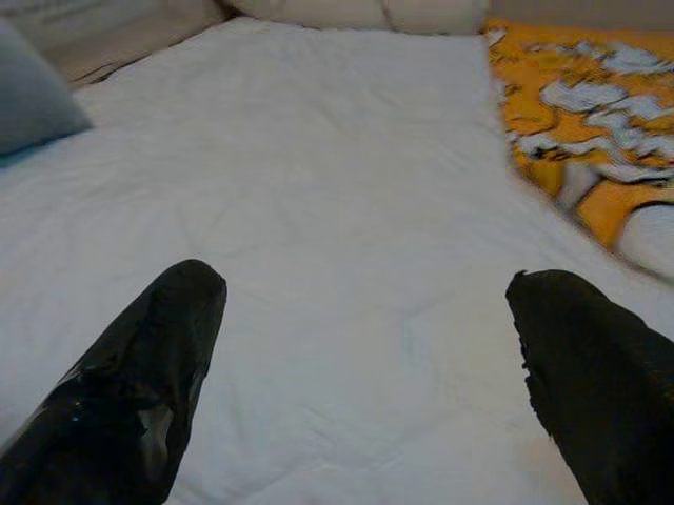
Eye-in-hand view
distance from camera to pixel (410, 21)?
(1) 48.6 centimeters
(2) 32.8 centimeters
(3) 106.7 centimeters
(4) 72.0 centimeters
3
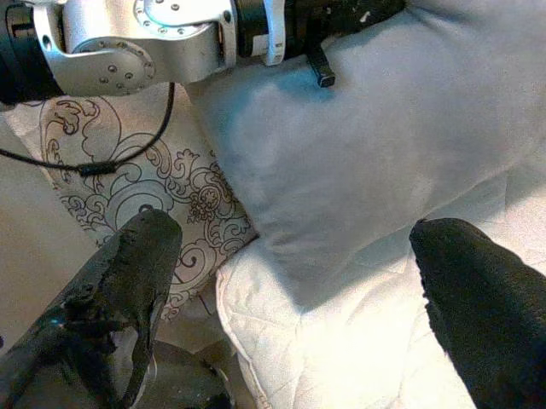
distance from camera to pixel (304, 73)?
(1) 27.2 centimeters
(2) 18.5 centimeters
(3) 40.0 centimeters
1
